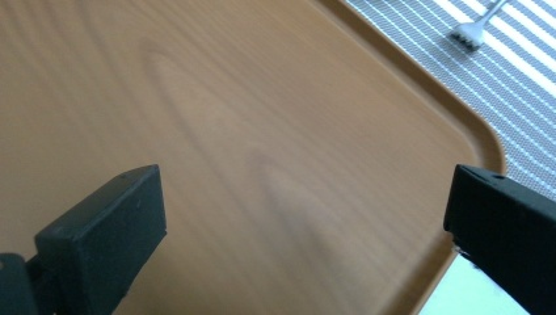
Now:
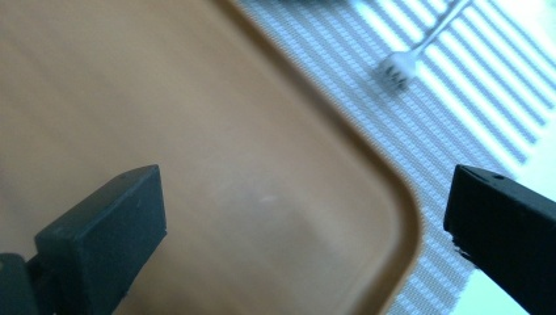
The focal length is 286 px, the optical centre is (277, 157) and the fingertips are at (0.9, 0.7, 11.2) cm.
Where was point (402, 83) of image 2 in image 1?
[471, 48]
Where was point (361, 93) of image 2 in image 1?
[432, 59]
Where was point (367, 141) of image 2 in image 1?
[445, 91]
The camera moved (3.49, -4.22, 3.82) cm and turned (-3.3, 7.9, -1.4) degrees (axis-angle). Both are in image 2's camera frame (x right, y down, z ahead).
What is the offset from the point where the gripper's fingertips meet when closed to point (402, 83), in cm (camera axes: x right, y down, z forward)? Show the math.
Same point in image 1: (471, 48)
Lens distortion: small
Without the rotation = (471, 48) rotated by (3.3, -7.9, 1.4) degrees = (424, 42)
Parallax in y = 42 - 83 = -41 px
Pixels from centre = 42 - 157 = -115 px
Depth = (focal length * move down - pixels from centre * move ahead) / parallax = (286 * (-4.22) - (-115) * 3.82) / (-41) = (-1206.92 - (-439.3)) / (-41) = -767.62 / (-41) = 18.7 cm
Right of the camera = (x - centre x) * depth / focal length = (402 - 277) * 18.7 / 286 = 8.2 cm
Down from the camera = (y - centre y) * depth / focal length = (83 - 157) * 18.7 / 286 = -4.8 cm
Offset = (right, down, depth) - fingertips = (8.2, -4.8, 18.7) - (0.9, 0.7, 11.2) = (7.3, -5.5, 7.5) cm
Between the fingers? no
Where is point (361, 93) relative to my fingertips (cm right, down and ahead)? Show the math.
Same point in image 1: (432, 59)
Lens distortion: small
Without the rotation = (432, 59) rotated by (3.3, -7.9, 1.4) degrees = (389, 50)
Parallax in y = 50 - 93 = -43 px
Pixels from centre = 50 - 157 = -107 px
Depth = (focal length * move down - pixels from centre * move ahead) / parallax = (286 * (-4.22) - (-107) * 3.82) / (-43) = (-1206.92 - (-408.74)) / (-43) = -798.18 / (-43) = 18.6 cm
Right of the camera = (x - centre x) * depth / focal length = (361 - 277) * 18.6 / 286 = 5.5 cm
Down from the camera = (y - centre y) * depth / focal length = (93 - 157) * 18.6 / 286 = -4.2 cm
Offset = (right, down, depth) - fingertips = (5.5, -4.2, 18.6) - (0.9, 0.7, 11.2) = (4.6, -4.9, 7.4) cm
Between the fingers? no
